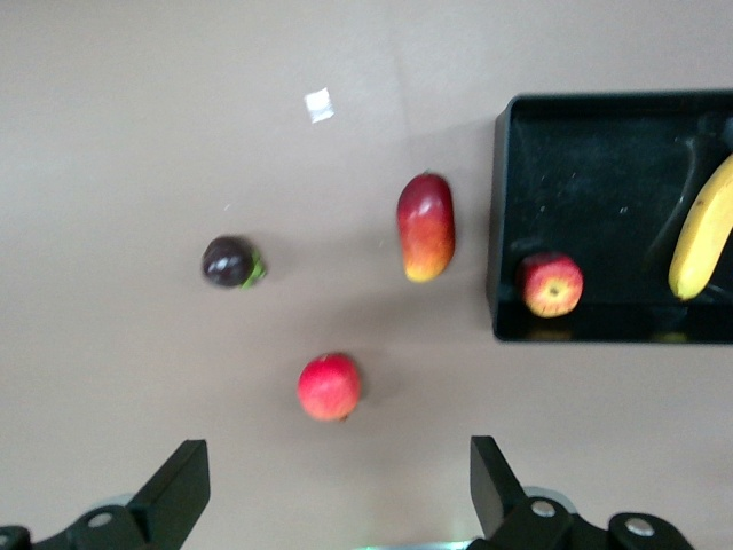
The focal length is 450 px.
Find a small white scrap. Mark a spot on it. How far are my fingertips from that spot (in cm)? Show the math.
Where the fingertips would meet: at (342, 447), depth ~ 16.4 cm
Small white scrap: at (321, 105), depth ~ 49.1 cm
Forward = object depth - fingertip depth = 49.1 - 16.4 = 32.7 cm
Right of the fingertips ~ -4.4 cm
Down from the fingertips ~ -25.5 cm
Total distance = sqrt(forward**2 + right**2 + down**2) = sqrt(32.7**2 + (-4.4)**2 + (-25.5)**2) = 41.7 cm
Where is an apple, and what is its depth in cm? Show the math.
Location: (553, 284)
Edge pixels: (550, 252), (550, 317)
Size in the image = 317 - 252 = 65 px
Actual size ~ 7.1 cm
Depth = focal length * actual size / size in the image = 450 * 7.1 / 65 = 49.2 cm
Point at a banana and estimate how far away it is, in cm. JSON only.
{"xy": [701, 228], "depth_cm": 45.8}
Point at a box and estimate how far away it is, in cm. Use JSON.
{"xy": [574, 149], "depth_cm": 48.9}
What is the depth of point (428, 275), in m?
0.50
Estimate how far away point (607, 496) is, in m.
0.62
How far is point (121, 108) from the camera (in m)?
0.51
